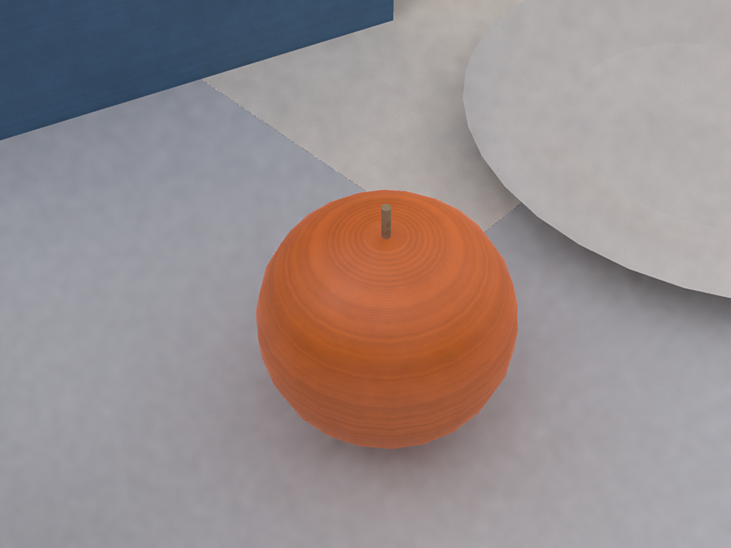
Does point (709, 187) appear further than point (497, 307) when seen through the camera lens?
Yes

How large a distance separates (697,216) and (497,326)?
0.426ft

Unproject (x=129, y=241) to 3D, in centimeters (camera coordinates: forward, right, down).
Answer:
(30.4, -8.8, -1.2)

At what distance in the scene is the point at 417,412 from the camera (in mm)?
206

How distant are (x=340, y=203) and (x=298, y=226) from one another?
13mm

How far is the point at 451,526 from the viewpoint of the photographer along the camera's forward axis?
0.229 metres

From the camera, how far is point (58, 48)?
32.7 cm

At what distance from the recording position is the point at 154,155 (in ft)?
1.100

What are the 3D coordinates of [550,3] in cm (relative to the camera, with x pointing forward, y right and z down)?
(37.5, 8.5, -12.5)

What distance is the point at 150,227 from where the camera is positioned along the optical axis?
30.8cm

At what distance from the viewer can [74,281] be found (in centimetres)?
29.1

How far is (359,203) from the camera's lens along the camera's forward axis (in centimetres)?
22.0

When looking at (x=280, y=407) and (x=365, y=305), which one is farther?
(x=280, y=407)

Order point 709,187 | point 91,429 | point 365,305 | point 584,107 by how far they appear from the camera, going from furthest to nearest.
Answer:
point 584,107 → point 709,187 → point 91,429 → point 365,305

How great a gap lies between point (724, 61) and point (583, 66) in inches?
2.48

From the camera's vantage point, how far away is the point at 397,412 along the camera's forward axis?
205mm

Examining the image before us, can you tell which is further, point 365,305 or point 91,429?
point 91,429

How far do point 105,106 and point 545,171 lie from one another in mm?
191

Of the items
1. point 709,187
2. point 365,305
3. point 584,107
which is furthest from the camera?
point 584,107

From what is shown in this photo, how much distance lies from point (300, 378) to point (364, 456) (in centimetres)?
4.7

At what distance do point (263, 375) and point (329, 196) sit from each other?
8.5 centimetres

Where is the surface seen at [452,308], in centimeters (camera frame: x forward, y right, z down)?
(20.2, 2.2, 0.9)

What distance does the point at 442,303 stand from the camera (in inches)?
7.92
